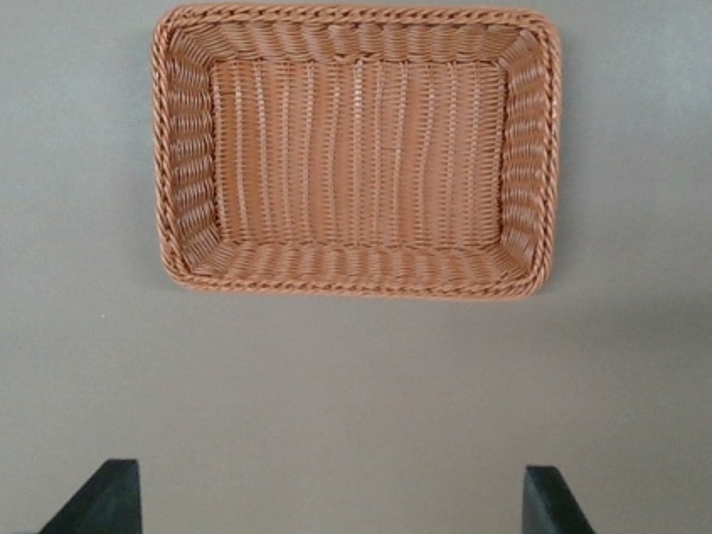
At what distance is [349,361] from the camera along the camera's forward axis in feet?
2.140

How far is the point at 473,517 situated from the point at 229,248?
37.0 cm

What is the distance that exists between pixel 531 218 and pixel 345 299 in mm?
194

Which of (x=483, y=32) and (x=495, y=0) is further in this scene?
(x=495, y=0)

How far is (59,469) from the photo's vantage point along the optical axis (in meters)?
0.691

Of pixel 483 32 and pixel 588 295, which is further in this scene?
pixel 588 295

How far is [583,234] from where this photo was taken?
2.021 feet

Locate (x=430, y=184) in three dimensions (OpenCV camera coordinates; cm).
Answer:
(7.0, -7.8, 61.1)

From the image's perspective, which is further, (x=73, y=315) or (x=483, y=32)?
(x=73, y=315)

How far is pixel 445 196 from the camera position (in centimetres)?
61.2

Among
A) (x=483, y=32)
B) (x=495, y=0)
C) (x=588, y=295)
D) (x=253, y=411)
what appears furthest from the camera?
(x=253, y=411)

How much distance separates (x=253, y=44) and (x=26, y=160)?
0.253m

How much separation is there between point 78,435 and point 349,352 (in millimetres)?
296

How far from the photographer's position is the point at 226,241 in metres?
0.631

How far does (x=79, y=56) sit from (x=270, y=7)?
0.203m

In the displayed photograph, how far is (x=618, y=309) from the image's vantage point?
24.64 inches

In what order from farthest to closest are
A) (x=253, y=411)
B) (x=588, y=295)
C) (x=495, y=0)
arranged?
(x=253, y=411), (x=588, y=295), (x=495, y=0)

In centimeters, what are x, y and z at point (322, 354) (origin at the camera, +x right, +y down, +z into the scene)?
(-3.3, 8.7, 65.3)

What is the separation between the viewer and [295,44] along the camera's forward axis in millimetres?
577

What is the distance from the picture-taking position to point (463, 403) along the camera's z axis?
65.2 cm

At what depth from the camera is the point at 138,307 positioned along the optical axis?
655 millimetres

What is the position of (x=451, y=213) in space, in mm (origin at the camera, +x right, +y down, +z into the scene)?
(91, -51, 615)

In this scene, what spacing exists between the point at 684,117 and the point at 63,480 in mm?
719
